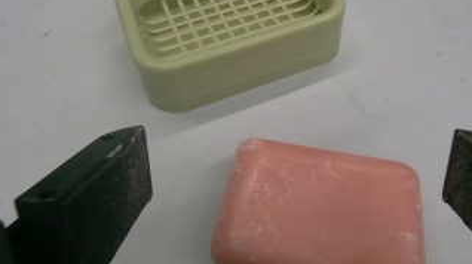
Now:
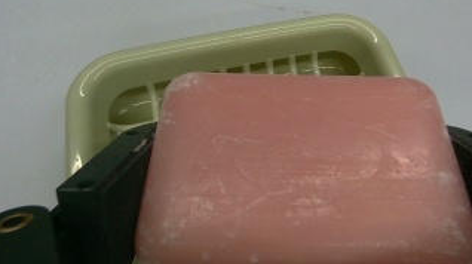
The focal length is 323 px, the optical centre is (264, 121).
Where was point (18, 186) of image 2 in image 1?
[81, 74]
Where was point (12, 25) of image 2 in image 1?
out of view
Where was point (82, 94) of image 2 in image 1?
out of view
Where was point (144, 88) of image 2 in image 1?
out of view
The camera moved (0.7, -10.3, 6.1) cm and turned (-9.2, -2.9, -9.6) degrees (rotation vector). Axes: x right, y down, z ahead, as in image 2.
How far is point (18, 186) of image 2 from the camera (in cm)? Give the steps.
In image 1: (81, 74)
Lens distortion: small
Without the rotation = (81, 74) rotated by (9.2, 2.9, 9.6) degrees = (109, -8)
Disparity in y = -8 − 186 = -194 px
Pixels from centre = -8 − 121 = -129 px
Depth = (focal length × move down − pixels from centre × move ahead) / disparity = (323 × (-10.3) − (-129) × 6.1) / (-194) = (-3326.9 − (-786.9)) / (-194) = -2540 / (-194) = 13.1 cm
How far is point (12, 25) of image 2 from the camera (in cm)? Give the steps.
In image 1: out of view, so can't triangulate
Estimated depth ≈ 16.2 cm
